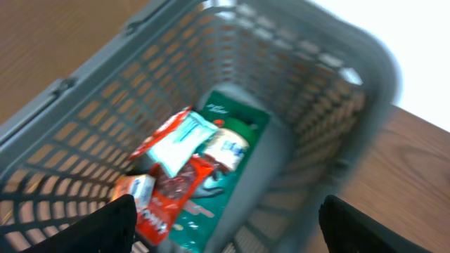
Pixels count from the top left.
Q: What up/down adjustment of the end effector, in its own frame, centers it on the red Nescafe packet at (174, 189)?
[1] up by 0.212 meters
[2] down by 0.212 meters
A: [2]
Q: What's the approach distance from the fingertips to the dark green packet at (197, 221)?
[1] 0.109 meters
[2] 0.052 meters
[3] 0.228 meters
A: [3]
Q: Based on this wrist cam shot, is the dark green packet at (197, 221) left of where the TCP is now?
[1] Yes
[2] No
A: [1]
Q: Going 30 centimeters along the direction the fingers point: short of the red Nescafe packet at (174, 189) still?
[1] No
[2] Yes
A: [1]
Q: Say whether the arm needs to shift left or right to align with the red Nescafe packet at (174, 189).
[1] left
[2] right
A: [1]
